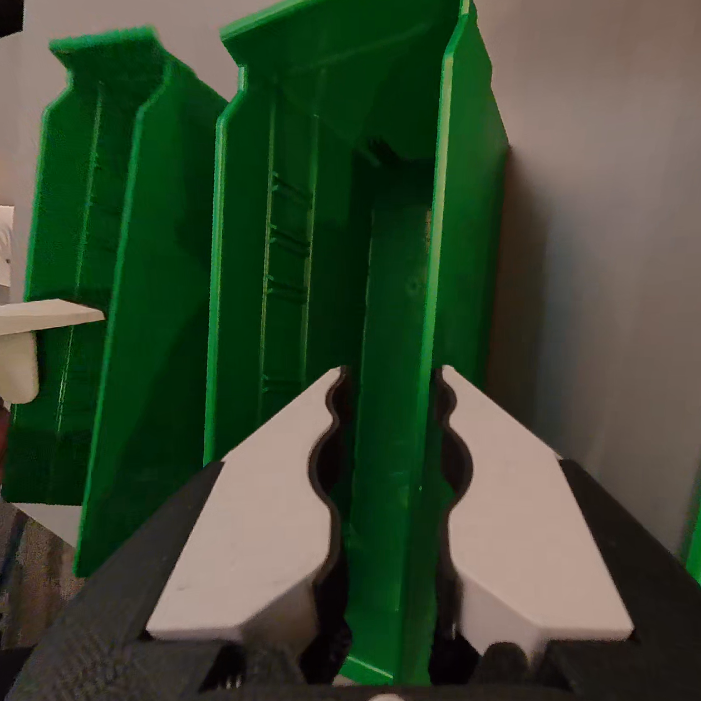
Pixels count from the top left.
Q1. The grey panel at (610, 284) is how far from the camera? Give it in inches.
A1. It's about 8.0 inches away.

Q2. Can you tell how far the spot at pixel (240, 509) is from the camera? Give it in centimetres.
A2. I'd estimate 8.0 centimetres.

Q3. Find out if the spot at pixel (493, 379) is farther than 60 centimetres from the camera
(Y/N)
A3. N.

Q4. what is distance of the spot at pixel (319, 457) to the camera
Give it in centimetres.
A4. Its depth is about 9.4 centimetres.

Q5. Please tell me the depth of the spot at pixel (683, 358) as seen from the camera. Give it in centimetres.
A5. The depth is 18.3 centimetres.

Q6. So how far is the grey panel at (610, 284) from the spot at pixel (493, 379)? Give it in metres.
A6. My estimate is 0.070 metres.

